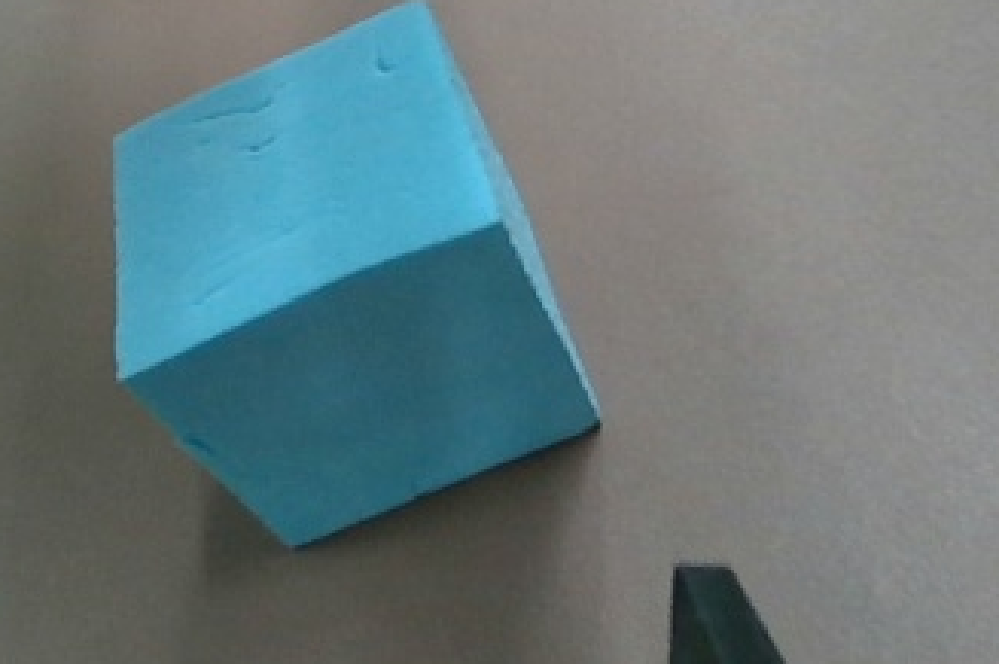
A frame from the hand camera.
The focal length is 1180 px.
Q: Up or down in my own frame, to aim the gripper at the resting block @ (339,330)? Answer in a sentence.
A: It's up in the gripper's frame.
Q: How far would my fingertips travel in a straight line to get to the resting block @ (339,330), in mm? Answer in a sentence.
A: I estimate 37 millimeters.
